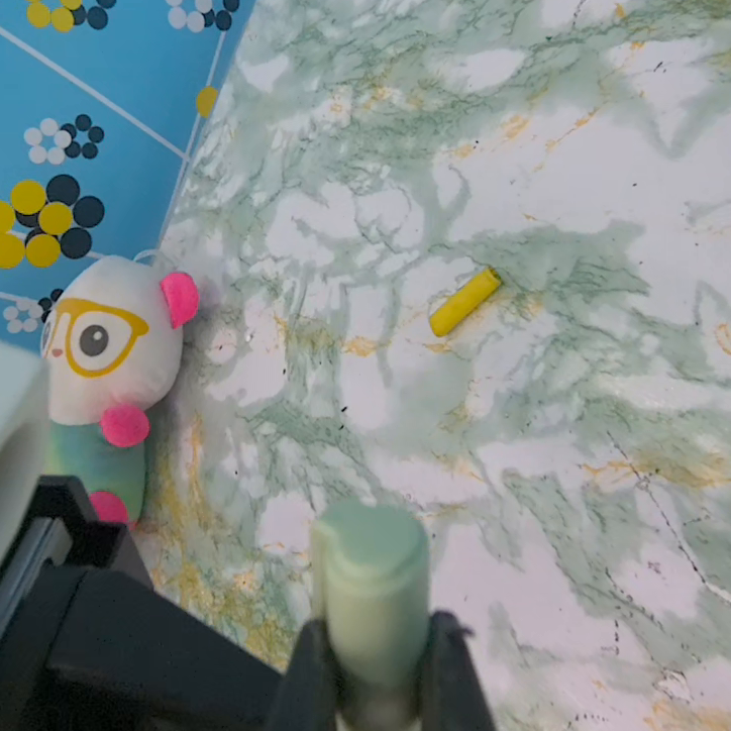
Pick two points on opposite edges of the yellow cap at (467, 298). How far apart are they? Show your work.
Physical size: about 4.2 cm
Opposite edges: (432, 330), (497, 272)
Apparent size = sqrt((497 - 432)^2 + (330 - 272)^2) = 87 px
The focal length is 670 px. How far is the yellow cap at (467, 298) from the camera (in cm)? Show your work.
Distance = focal length * physical size / apparent size = 670 * 4.2 / 87 = 32.3 cm
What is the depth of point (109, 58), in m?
0.568
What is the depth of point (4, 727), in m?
0.116
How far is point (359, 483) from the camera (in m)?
0.359
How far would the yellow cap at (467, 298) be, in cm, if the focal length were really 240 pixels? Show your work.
Distance = focal length * physical size / apparent size = 240 * 4.2 / 87 = 11.6 cm
